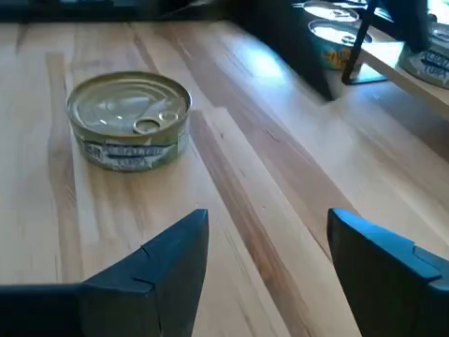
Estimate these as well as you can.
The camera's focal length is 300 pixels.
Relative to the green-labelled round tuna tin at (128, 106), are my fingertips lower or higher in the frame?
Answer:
Lower
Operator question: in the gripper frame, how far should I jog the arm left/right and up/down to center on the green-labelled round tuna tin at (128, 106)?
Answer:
Left: 94mm, then up: 21mm
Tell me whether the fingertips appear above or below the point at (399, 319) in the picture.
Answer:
Above
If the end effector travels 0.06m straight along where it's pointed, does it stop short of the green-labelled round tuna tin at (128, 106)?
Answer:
Yes
